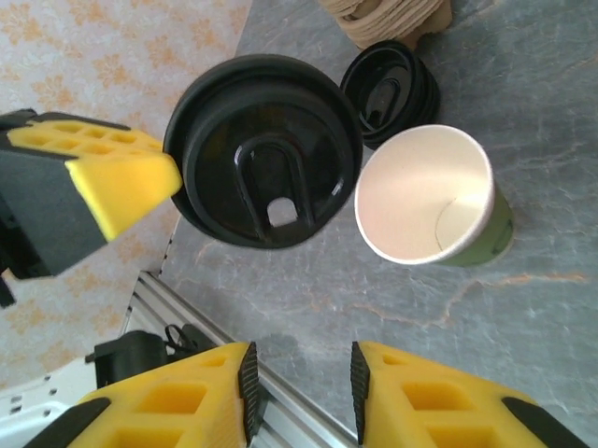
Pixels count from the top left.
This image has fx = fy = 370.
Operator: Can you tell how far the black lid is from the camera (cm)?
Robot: 15.3
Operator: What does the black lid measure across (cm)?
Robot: 8.3
